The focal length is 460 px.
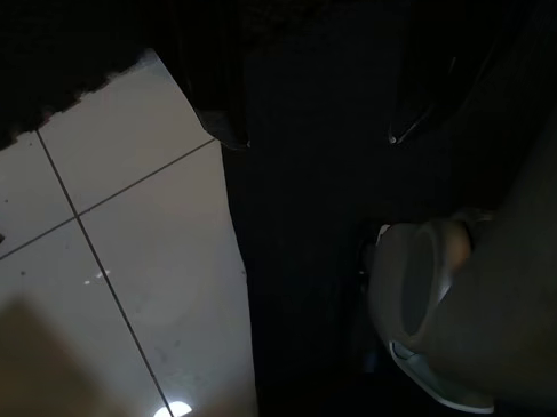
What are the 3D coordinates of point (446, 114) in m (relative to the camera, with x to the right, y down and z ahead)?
(0.032, -0.018, 0.084)

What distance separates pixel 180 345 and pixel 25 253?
25.4 cm

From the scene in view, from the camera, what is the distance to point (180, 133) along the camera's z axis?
0.65 m

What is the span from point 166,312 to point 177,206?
14.6 cm

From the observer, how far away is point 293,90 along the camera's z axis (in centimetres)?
64.6

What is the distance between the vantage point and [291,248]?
62.1 centimetres

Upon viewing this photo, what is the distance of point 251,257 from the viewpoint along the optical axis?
622 mm

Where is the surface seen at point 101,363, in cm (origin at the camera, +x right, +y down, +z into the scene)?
(-23.8, 20.8, 61.1)

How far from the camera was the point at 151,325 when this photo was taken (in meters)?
0.62

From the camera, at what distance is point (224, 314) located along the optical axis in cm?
61.3

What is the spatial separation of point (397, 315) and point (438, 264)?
6.6 centimetres

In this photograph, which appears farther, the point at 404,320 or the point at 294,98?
the point at 294,98

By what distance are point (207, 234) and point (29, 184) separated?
0.27 m

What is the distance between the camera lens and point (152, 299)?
62.1 cm

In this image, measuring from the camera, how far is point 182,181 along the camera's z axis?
25.37 inches

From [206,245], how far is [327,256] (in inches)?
6.58

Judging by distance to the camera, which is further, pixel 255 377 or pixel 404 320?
pixel 255 377

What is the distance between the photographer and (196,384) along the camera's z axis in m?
0.60

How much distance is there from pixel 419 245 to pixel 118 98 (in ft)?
1.76

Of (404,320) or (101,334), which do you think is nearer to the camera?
(404,320)

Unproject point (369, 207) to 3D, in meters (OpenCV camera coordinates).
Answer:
(0.125, -0.002, 0.621)
